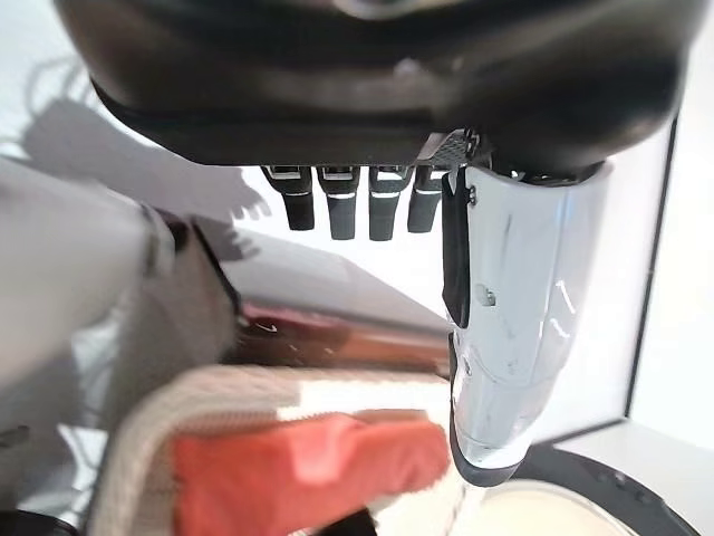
**Question:** How far away does the spot at (363,364) sit from the point where this was shot, in inches?
**Answer:** 12.6

**Question:** As seen in the photo, which lies farther from the camera: the spot at (247,175) or the spot at (99,433)?
**Answer:** spot at (247,175)

**Question:** The spot at (60,41) or the spot at (315,357), which one's closer?
**Answer:** spot at (315,357)

**Question:** distance the spot at (363,364) and the spot at (99,433)
(in inches)
**Answer:** 15.9

